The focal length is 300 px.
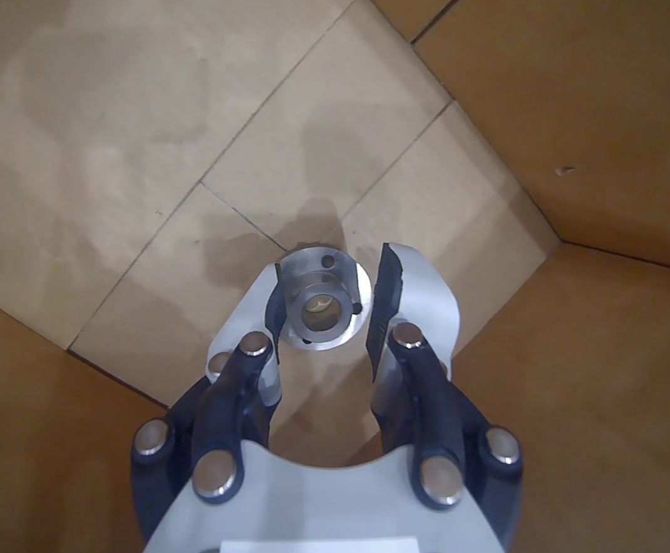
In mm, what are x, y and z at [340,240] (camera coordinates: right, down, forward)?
(1, -18, 154)

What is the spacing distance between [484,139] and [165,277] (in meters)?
0.17

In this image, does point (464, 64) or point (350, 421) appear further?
point (350, 421)

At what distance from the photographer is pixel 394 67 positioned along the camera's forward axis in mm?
135

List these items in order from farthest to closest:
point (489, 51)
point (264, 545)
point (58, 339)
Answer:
point (58, 339) > point (489, 51) > point (264, 545)

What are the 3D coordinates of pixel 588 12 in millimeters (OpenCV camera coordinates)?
(68, -71, 71)

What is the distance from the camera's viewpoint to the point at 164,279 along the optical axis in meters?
0.14

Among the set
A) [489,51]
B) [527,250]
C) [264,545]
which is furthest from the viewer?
[527,250]

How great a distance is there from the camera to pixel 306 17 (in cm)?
12.3

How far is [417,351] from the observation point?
0.08m

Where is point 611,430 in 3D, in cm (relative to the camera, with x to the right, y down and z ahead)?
(10.4, 5.8, 10.7)

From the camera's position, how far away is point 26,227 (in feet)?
0.41

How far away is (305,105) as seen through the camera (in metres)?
0.13

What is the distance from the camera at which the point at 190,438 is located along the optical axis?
0.07 meters

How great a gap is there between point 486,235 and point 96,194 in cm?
19.5

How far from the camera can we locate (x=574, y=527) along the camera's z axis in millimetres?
97

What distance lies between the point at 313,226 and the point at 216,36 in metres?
0.09

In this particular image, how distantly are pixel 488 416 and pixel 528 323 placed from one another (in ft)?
0.18

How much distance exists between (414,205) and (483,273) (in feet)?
0.20

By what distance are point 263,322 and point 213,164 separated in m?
0.08

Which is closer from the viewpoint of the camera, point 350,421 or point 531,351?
point 531,351

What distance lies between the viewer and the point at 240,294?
0.500ft

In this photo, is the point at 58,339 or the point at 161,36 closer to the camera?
the point at 161,36
